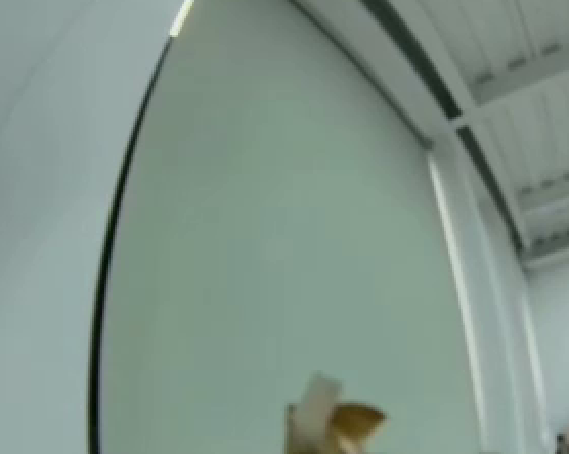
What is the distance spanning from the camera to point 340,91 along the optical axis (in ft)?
3.771

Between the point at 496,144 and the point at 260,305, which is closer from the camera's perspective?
the point at 260,305

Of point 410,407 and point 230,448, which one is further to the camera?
point 410,407

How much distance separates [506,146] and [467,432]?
2278mm

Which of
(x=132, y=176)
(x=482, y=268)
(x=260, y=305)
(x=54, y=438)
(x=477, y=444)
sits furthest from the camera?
(x=482, y=268)

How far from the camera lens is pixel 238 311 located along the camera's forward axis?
0.444m

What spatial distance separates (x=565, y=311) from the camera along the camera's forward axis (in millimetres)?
2918

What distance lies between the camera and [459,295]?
1.379 metres

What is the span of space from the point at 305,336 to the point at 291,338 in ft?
0.121

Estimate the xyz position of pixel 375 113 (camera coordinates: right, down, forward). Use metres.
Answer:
(0.393, -0.523, 1.367)

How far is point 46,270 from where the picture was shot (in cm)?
16.9

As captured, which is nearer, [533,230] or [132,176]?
[132,176]

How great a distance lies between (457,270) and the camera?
1.442m

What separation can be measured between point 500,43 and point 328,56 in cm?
119.9

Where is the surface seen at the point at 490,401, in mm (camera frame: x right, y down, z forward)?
(950, 773, 1075)

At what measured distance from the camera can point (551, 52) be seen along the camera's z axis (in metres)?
1.473

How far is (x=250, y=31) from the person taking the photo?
0.844 meters

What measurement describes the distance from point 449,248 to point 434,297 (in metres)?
0.543

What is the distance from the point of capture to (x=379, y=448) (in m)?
0.522

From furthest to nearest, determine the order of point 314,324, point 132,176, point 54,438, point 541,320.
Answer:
point 541,320, point 314,324, point 132,176, point 54,438

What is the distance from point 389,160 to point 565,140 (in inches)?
82.82

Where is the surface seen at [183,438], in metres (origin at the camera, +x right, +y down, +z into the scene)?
(-0.128, 0.240, 0.302)

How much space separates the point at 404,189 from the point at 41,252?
1277 mm
